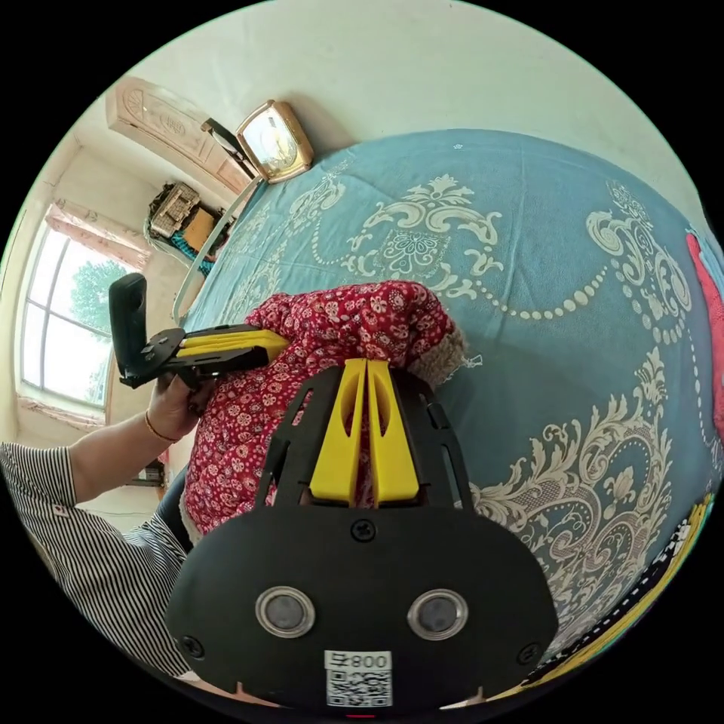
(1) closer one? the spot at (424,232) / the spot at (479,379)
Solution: The spot at (479,379).
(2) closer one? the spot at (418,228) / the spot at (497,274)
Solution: The spot at (497,274).
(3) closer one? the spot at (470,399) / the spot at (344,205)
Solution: The spot at (470,399).
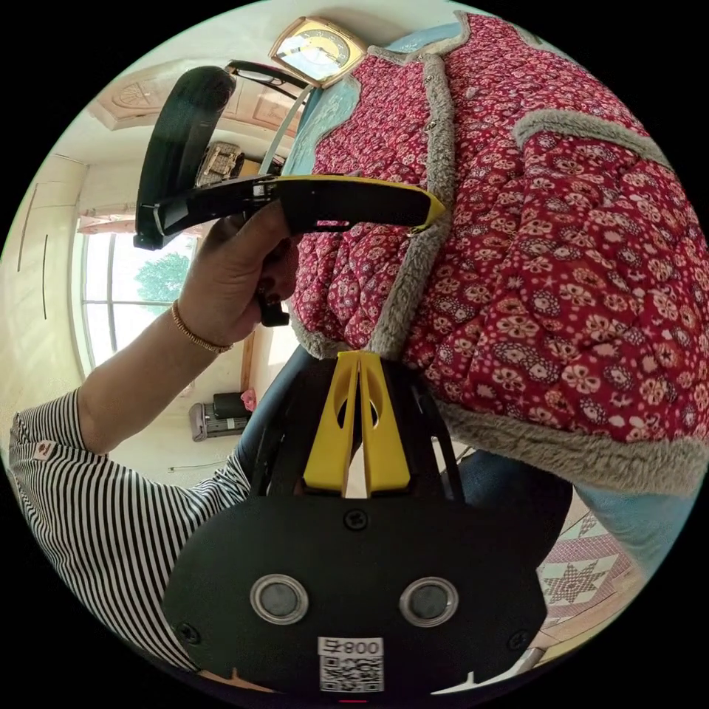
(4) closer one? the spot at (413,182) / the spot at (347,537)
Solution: The spot at (347,537).
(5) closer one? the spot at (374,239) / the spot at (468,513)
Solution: The spot at (468,513).
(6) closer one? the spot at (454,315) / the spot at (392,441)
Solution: The spot at (392,441).
